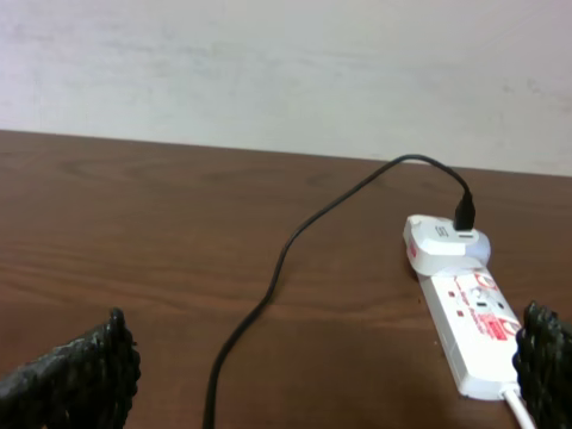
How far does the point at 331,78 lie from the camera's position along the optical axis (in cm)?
56.2

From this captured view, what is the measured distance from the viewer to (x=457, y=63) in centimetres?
53.6

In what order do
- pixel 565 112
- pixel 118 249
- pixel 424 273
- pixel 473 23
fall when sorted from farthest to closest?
pixel 565 112 → pixel 473 23 → pixel 118 249 → pixel 424 273

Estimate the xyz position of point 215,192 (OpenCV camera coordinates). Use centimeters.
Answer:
(-9.1, -2.9, 51.6)

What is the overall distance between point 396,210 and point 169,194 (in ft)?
0.957

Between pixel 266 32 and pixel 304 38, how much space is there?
5.3 cm

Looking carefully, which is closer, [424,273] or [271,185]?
[424,273]

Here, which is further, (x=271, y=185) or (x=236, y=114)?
(x=236, y=114)

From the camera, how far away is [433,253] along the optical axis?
33.1 cm

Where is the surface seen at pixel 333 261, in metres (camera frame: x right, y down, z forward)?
(0.049, 0.049, 0.398)

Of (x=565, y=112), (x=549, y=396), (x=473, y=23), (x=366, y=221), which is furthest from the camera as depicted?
(x=565, y=112)

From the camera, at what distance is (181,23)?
54.0 cm

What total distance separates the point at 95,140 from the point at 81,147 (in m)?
0.032

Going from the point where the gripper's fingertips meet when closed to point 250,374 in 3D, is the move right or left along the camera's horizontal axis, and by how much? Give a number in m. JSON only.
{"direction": "left", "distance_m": 0.033}

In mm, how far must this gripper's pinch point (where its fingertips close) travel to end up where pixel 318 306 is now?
255

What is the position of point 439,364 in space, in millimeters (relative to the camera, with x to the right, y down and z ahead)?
(120, 117, 292)

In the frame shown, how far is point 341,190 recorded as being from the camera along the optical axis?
0.534 m

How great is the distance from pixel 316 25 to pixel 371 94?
125mm

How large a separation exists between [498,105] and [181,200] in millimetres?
481

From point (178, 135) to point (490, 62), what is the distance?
0.482m

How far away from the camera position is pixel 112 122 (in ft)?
2.044

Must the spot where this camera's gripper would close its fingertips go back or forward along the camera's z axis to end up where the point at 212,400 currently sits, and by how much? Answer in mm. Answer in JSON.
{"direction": "forward", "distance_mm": 172}

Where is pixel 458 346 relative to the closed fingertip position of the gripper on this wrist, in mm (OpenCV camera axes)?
(121, 64, 184)

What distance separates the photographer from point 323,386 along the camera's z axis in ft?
0.904

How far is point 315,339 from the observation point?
0.313m

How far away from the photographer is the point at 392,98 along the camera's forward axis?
57.0cm

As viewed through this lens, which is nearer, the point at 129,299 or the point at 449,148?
the point at 129,299
